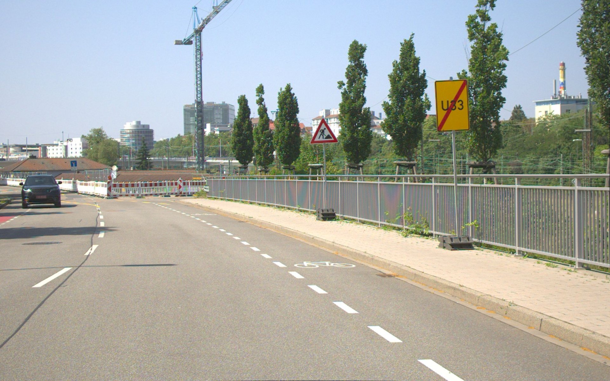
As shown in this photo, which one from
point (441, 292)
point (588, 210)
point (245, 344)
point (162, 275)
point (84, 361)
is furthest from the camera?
point (162, 275)

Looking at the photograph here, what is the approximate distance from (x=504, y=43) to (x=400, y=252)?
668 cm

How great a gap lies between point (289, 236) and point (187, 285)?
11498 millimetres

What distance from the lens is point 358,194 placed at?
31.0 meters

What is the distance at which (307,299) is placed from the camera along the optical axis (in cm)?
1314

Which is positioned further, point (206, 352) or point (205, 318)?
point (205, 318)

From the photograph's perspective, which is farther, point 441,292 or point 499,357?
point 441,292

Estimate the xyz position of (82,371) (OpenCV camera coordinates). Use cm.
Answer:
(-169, 141, 835)

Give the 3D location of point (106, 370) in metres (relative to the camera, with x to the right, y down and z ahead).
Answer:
(-1.52, 1.41, 8.39)

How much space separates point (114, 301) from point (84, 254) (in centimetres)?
790

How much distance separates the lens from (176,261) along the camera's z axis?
1883 centimetres

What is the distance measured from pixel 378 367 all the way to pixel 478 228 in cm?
1186

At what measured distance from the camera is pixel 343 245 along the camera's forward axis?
2162cm

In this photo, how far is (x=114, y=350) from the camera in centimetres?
928

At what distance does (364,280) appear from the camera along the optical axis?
50.6 feet

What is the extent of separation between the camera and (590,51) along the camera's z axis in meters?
17.0

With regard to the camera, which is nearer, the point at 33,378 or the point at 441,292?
the point at 33,378

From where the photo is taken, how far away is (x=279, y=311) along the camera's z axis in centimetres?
1194

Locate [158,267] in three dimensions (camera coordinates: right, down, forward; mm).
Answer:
(-2331, 1300, 17514)

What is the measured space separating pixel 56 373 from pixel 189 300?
4708 mm

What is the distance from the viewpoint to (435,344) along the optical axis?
31.9 ft

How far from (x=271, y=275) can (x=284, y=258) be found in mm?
3327

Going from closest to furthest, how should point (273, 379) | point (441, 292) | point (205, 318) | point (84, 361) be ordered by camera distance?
point (273, 379) → point (84, 361) → point (205, 318) → point (441, 292)
